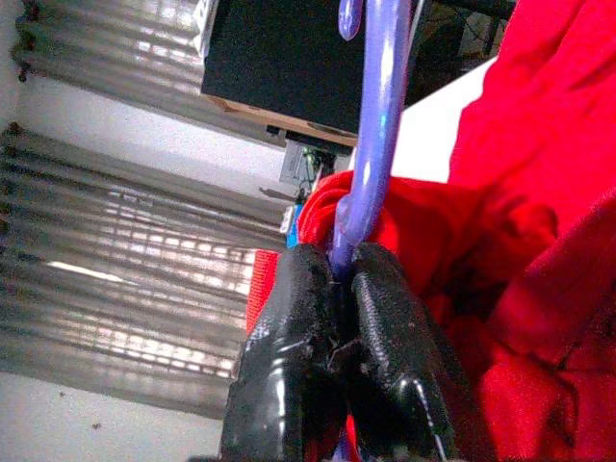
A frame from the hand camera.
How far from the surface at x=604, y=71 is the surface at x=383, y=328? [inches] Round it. 9 inches
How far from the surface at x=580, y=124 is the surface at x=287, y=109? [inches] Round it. 23 inches
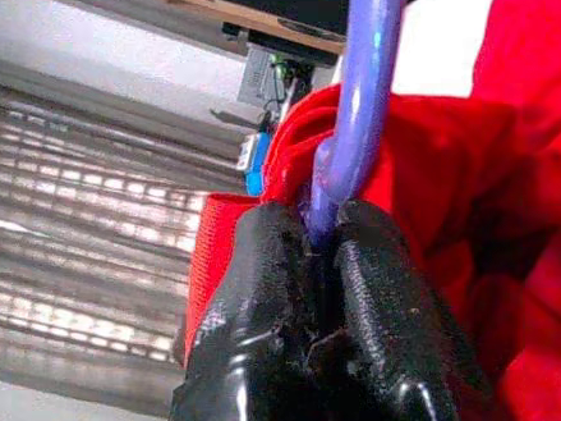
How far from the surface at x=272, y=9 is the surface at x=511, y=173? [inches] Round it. 23 inches
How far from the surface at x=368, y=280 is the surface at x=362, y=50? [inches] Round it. 1 inch
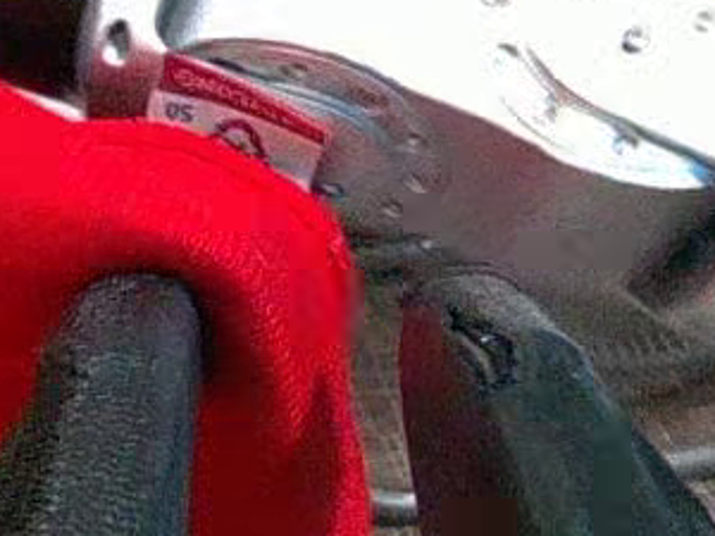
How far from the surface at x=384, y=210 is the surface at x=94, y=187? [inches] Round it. 3 inches
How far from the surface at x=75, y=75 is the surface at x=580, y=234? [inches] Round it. 3 inches
